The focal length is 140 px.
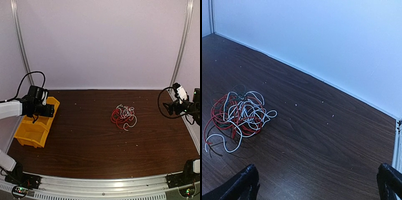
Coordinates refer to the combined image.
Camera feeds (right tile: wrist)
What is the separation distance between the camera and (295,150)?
31.6 centimetres

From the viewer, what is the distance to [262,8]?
1.647 ft

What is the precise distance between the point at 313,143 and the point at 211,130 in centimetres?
26.5

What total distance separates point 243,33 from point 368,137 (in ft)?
2.375

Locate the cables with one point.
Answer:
[239, 115]

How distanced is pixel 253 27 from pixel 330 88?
0.454 m

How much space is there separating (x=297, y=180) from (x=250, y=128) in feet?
0.551

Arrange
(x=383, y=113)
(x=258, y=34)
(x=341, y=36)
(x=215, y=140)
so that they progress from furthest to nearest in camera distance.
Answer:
(x=258, y=34), (x=383, y=113), (x=341, y=36), (x=215, y=140)

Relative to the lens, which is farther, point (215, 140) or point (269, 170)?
point (215, 140)

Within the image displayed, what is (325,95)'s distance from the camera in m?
0.466

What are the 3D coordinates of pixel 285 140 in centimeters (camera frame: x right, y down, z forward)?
(-4.0, 9.7, 33.0)

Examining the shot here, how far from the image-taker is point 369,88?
0.465 m

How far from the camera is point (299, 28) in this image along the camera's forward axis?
0.479 metres

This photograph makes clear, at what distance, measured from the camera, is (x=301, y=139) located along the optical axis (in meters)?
0.338

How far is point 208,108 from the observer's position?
35.2cm

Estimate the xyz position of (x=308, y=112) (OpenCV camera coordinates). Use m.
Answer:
(0.020, 0.035, 0.405)

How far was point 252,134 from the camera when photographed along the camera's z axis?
32.3 centimetres
